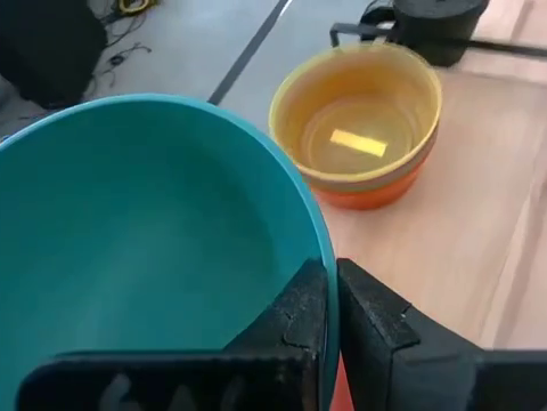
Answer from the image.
Q1. Distance of the teal bowl at (123,239) from the lens? No need to be exact. Tell me briefly. If something is missing from the image, reply none.
A1. That's 169 mm.

Q2. Who's farther from the camera here, the surface at (262,95) or the surface at (396,199)? Tell me briefly.
A2. The surface at (262,95) sits farther back.

Q3. camera distance: the surface at (109,223) less than the surface at (285,115)?
A3. Yep

